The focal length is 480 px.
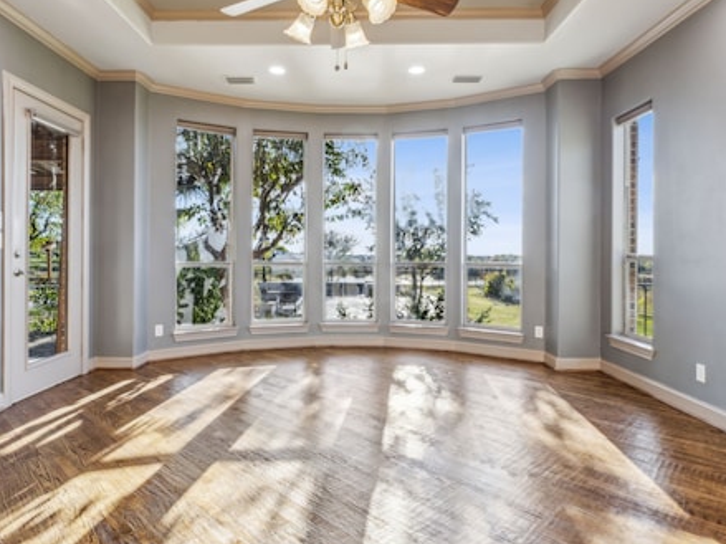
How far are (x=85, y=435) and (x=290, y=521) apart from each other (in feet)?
5.48

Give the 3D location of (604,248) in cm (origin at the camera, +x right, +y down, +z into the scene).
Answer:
(226, -23, 465)

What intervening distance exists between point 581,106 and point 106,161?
182 inches

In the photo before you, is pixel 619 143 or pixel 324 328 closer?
pixel 619 143

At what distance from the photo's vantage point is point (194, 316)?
17.3 ft

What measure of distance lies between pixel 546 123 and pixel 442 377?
2.80 metres

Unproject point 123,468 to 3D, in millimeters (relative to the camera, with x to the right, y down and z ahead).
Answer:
(-1258, 1025, 2526)

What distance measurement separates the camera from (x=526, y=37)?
3956 millimetres

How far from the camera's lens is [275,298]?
5.68 m

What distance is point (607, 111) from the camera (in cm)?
458

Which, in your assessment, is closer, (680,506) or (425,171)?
(680,506)

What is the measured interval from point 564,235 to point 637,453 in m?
2.38

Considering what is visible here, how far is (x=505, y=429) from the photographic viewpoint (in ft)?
10.5

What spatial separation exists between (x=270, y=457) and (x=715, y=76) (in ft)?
12.2

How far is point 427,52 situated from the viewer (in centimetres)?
411

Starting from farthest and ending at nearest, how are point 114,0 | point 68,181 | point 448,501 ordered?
point 68,181 → point 114,0 → point 448,501

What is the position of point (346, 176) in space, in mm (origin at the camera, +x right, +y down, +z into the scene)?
(-208, -1170, 5800)

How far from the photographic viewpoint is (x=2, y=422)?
314 cm

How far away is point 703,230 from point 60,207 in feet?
16.5

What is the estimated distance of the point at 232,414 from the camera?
337 cm

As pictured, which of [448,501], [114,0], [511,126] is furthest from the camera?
[511,126]

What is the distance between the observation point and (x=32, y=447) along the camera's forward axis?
2782mm
